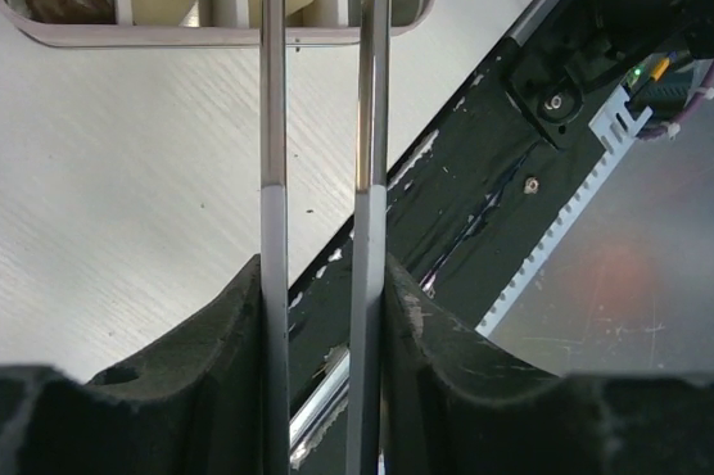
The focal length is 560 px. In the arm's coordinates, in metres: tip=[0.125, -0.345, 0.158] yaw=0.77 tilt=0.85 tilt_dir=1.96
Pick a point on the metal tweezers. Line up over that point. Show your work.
Metal tweezers: at (369, 216)
Going straight down, the gripper lands at: (216, 203)
Gap right in the image ≈ -0.005 m, ignoring height (the point only appears right of the landing spot because of the viewpoint)
Gap up in the image ≈ 0.019 m, ignoring height (the point only appears below the landing spot because of the viewpoint)
Image right, in the arm's axes = (cos(yaw), sin(yaw)) = (cos(0.77), sin(0.77)) = (0.718, 0.696)
Image up, in the arm's axes = (-sin(yaw), cos(yaw)) = (-0.696, 0.718)
Move = gap right × image right + gap up × image up = -0.005 × (0.718, 0.696) + 0.019 × (-0.696, 0.718) = (-0.017, 0.010) m
New position = tip + move = (0.125, -0.345) + (-0.017, 0.010) = (0.108, -0.335) m
Distance to move = √((-0.017)² + 0.010²) = 0.01972 m
Lined up before the move (within 0.02 m)? 0.01972 < 0.02, so yes
